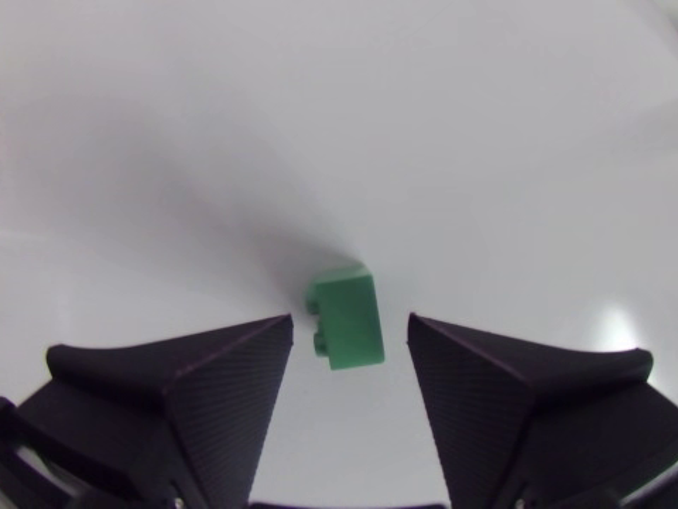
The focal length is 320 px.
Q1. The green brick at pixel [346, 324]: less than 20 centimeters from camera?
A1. Yes

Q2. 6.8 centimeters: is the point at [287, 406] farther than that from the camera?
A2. Yes

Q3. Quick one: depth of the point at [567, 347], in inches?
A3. The depth is 5.4 inches.

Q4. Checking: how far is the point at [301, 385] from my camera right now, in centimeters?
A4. I'd estimate 14.0 centimeters.

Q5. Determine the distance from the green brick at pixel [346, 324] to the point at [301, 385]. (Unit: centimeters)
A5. I get 5.5 centimeters.

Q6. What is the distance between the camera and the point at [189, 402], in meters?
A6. 0.048 meters from the camera.

